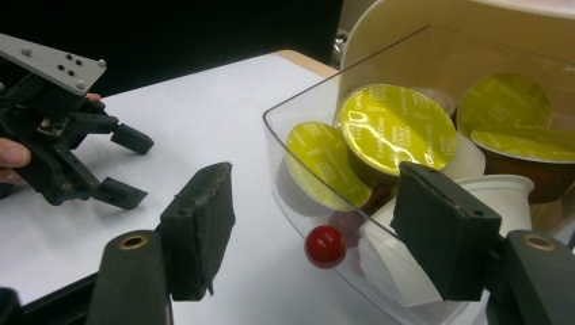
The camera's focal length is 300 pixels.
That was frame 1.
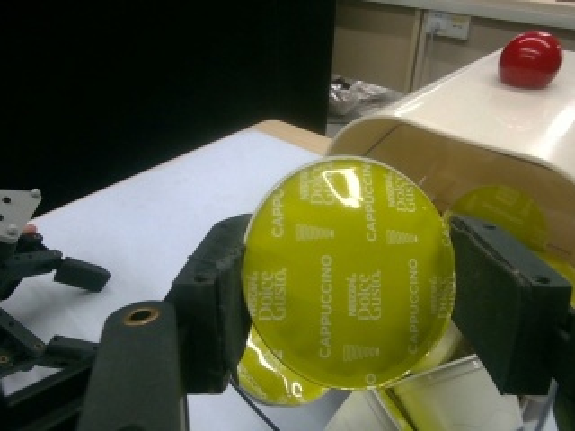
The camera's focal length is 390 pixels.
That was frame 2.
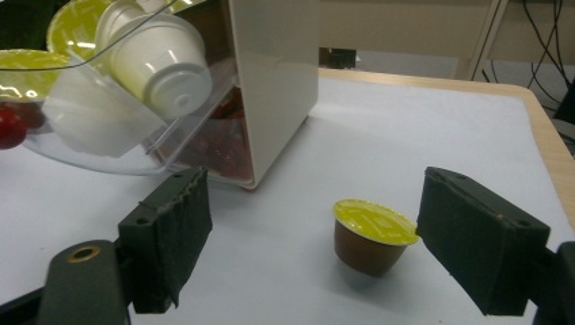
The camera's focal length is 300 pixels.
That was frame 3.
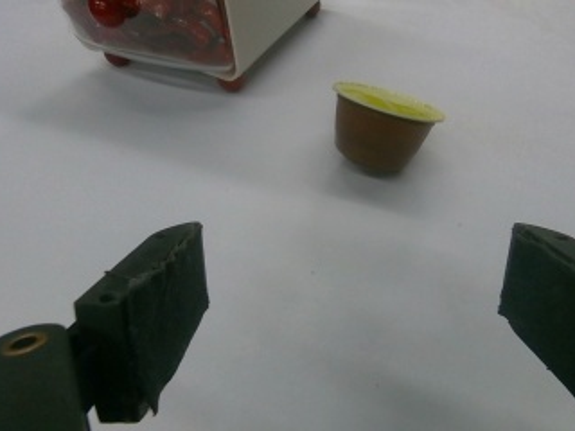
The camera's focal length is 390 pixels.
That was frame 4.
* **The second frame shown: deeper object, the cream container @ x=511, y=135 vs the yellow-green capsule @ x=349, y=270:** The cream container.
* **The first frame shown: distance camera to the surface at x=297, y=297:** 23.1 cm.
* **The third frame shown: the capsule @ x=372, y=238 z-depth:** 15.9 cm.
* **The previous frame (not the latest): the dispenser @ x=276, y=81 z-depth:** 22.4 cm.
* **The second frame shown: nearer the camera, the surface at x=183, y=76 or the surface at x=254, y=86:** The surface at x=183, y=76.
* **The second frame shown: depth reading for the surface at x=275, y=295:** 8.8 cm.
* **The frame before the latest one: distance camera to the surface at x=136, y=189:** 26.7 cm.
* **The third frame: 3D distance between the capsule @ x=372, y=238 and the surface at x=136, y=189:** 21.3 cm.
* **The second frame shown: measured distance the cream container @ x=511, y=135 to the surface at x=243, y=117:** 123.4 cm.
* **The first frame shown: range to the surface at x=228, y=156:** 35.5 cm.
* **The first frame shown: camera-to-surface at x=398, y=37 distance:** 18.4 cm.
